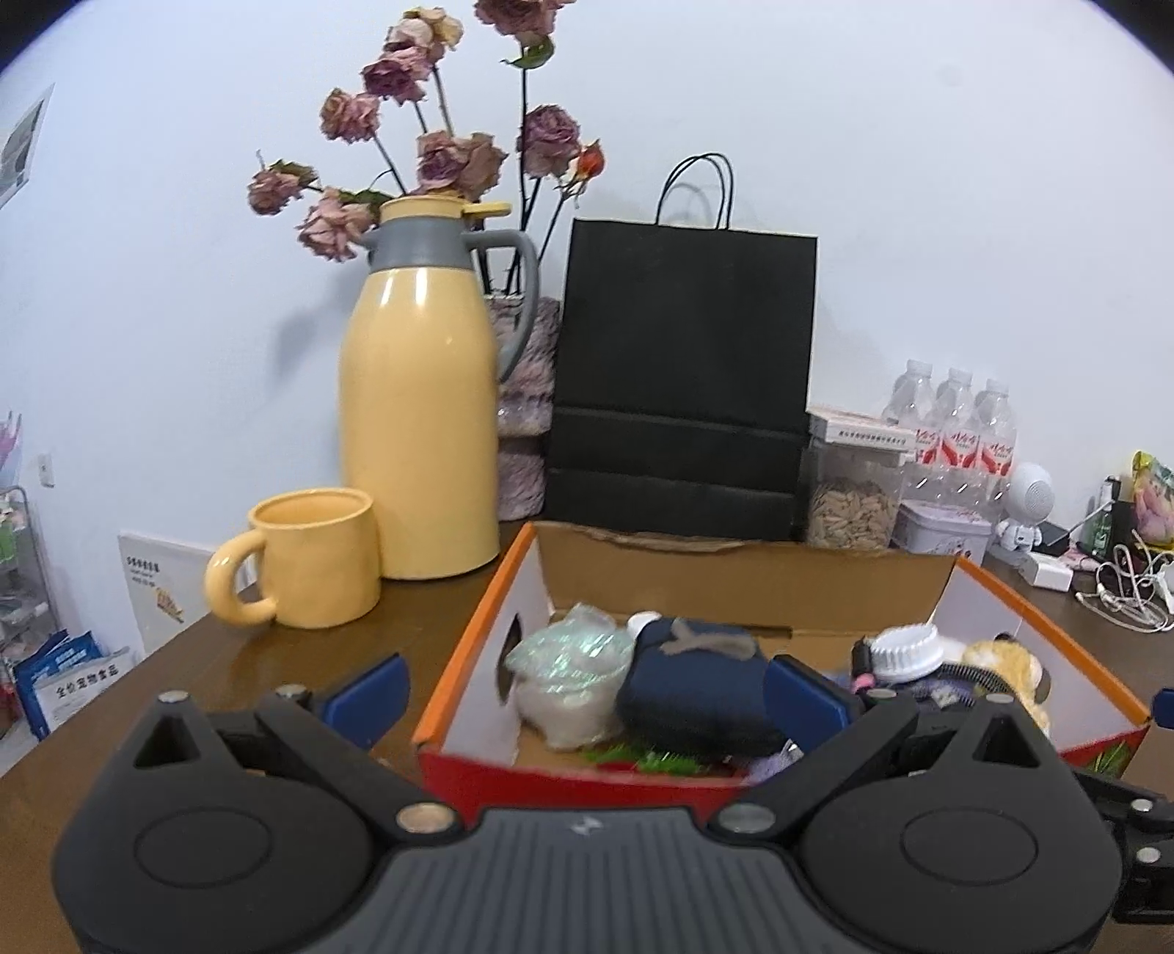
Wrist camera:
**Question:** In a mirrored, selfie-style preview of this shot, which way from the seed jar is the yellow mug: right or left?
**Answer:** right

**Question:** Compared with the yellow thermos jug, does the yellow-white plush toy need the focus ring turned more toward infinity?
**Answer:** no

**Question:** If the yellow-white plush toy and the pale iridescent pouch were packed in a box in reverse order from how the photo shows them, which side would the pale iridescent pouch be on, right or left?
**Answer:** right

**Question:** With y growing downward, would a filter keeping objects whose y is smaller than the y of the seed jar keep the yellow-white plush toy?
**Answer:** no

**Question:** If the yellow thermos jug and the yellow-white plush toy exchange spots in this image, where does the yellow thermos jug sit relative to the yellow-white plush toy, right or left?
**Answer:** right

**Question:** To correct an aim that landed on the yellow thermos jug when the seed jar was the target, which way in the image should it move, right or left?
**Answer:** right

